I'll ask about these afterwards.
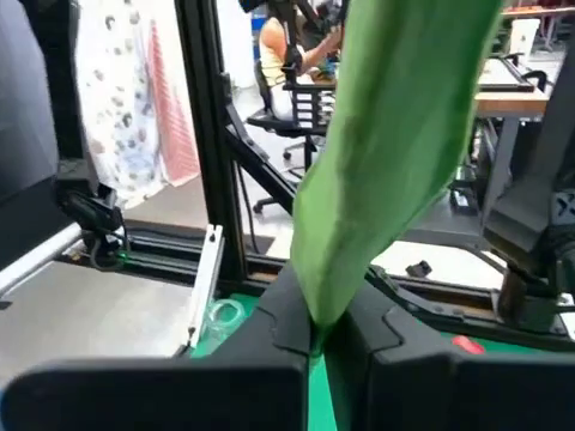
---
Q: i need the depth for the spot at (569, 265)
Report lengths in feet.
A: 1.3 feet.
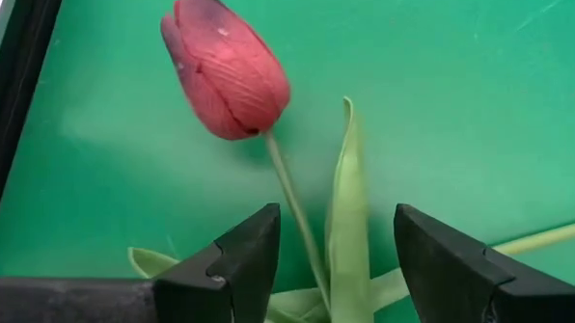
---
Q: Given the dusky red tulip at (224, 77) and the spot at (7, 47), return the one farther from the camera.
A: The spot at (7, 47).
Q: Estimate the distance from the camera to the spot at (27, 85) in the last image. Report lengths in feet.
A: 0.5 feet.
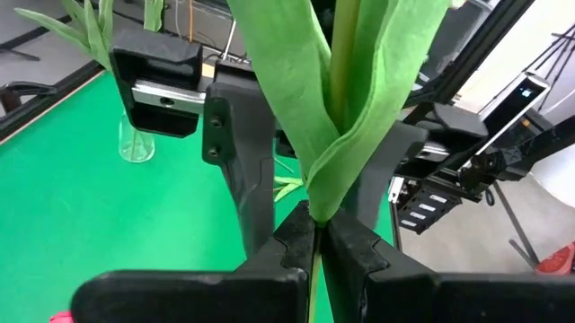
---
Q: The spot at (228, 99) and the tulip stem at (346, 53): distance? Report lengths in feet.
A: 0.2 feet.
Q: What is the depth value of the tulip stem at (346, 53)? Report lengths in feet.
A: 0.3 feet.
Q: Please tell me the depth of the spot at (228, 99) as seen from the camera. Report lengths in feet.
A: 0.4 feet.
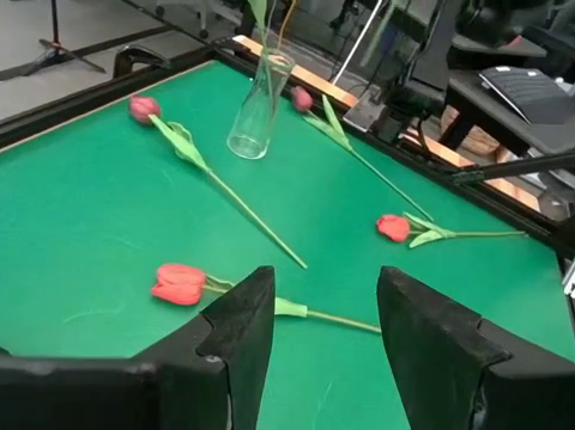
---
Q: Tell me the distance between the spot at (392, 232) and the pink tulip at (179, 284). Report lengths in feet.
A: 1.0 feet.
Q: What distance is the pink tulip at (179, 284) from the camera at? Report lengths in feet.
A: 1.2 feet.
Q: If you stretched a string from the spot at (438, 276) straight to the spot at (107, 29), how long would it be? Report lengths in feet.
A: 8.7 feet.
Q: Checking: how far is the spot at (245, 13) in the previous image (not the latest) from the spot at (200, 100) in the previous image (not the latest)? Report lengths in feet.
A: 0.2 feet.
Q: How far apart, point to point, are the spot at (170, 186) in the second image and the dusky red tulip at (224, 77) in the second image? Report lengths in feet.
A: 0.2 feet.
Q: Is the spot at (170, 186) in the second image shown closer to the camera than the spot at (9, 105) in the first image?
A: Yes.
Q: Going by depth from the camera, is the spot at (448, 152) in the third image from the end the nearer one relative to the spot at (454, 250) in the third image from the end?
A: No.
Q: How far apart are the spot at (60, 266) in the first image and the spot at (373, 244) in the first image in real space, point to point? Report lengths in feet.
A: 8.1 feet.
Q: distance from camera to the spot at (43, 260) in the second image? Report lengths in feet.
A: 0.4 feet.
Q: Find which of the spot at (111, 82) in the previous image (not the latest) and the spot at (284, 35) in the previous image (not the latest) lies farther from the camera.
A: The spot at (111, 82) in the previous image (not the latest).
